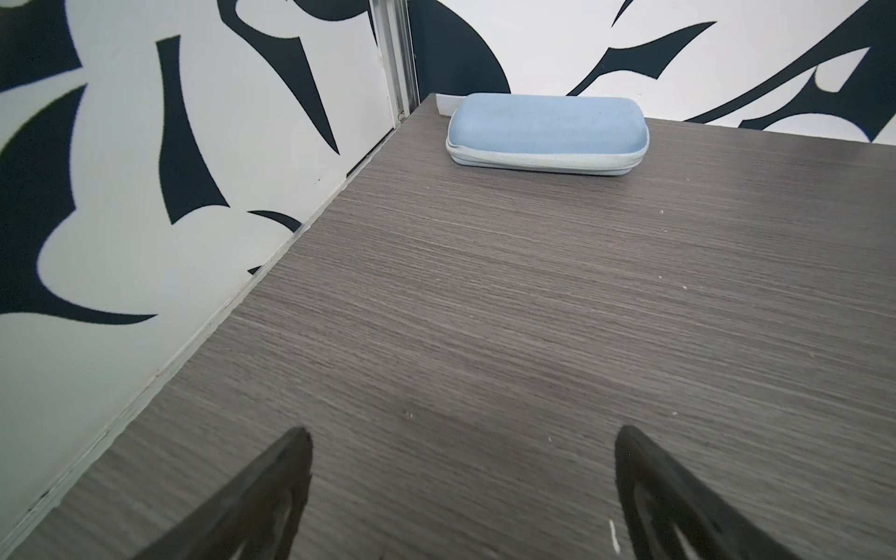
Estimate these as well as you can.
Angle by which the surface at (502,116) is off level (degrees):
8
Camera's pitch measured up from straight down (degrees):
41
